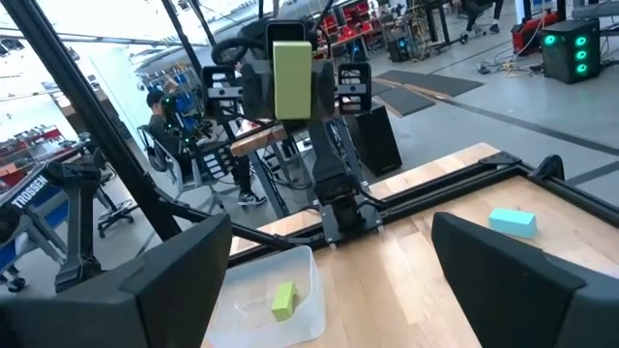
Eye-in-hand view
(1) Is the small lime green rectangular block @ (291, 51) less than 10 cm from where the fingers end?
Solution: No.
